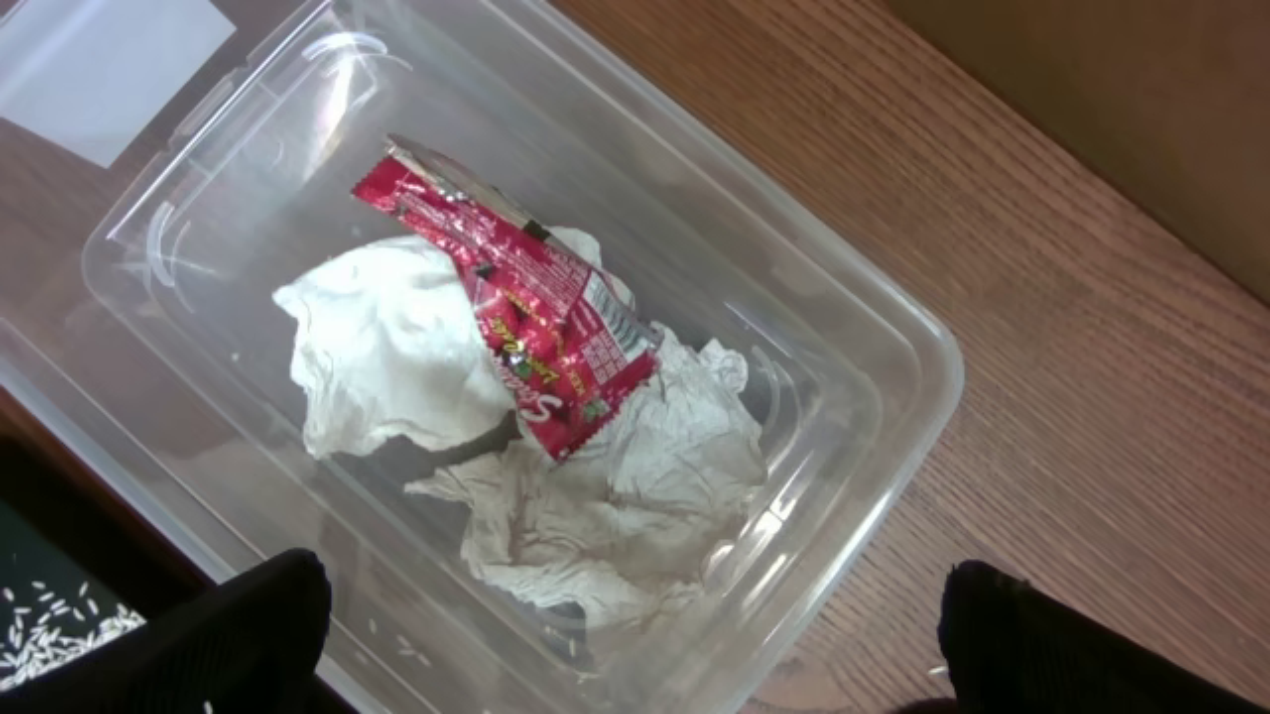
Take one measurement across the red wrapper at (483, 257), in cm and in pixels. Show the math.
True span ≈ 12.8 cm
Endpoints: (389, 148), (616, 410)
Span in pixels = √((616 - 389)² + (410 - 148)²) = 347 px
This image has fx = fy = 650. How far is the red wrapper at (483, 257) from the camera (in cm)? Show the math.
Depth = focal length × true span / span in pixels = 650 × 12.8 / 347 = 24.0 cm
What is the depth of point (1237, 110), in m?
0.233
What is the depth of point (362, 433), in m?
0.273
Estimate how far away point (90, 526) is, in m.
0.269
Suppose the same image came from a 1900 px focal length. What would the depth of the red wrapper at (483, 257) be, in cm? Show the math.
Depth = focal length × true span / span in pixels = 1900 × 12.8 / 347 = 70.1 cm
